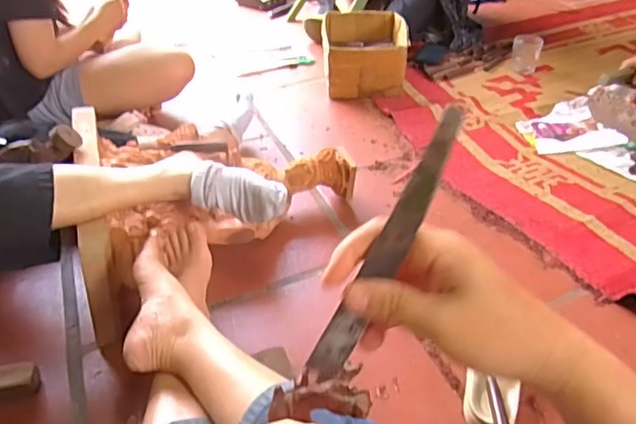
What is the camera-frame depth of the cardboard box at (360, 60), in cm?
165.8
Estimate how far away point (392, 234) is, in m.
0.291
